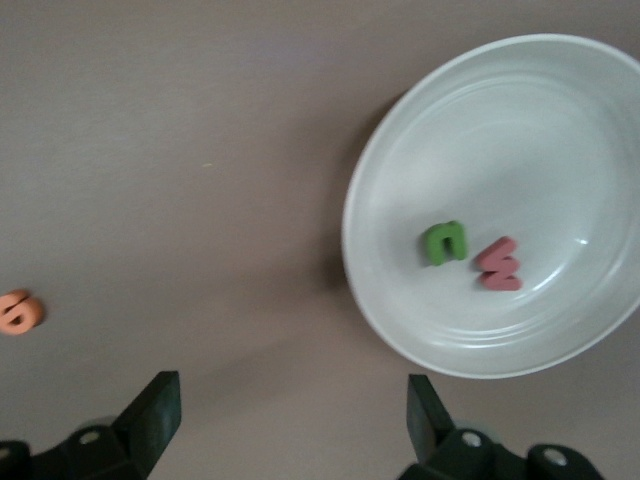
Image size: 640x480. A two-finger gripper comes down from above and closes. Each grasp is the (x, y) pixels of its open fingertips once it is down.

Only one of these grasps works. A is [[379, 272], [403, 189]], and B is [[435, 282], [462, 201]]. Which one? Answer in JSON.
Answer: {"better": "B", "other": "misses"}

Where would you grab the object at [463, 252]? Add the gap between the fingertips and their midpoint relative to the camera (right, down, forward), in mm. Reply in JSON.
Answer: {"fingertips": [[407, 251], [479, 232]], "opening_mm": 46, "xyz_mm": [74, 0, 236]}

